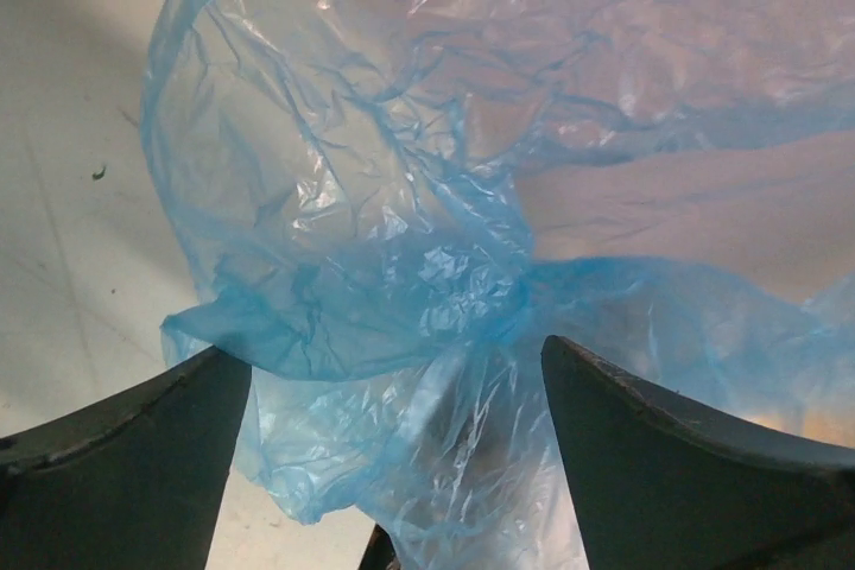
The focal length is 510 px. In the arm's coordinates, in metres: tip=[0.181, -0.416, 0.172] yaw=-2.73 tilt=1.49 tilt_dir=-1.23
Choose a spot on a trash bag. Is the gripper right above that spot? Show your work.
Trash bag: at (695, 189)
Spot straight below the gripper: (186, 462)
Gap right in the image: about 0.139 m
Gap up in the image: about 0.106 m
Image right, in the arm's axes = (cos(yaw), sin(yaw)) = (cos(-2.73), sin(-2.73)) = (-0.916, -0.400)
Image up, in the arm's axes = (-sin(yaw), cos(yaw)) = (0.400, -0.916)
Move = gap right * image right + gap up * image up = 0.139 * (-0.916, -0.400) + 0.106 * (0.400, -0.916) = (-0.085, -0.153) m
New position = tip + move = (0.181, -0.416) + (-0.085, -0.153) = (0.096, -0.569) m
Distance to move = sqrt((-0.085)^2 + (-0.153)^2) = 0.175 m
Lined up (within 0.02 m)? 0.175 >= 0.02, so no
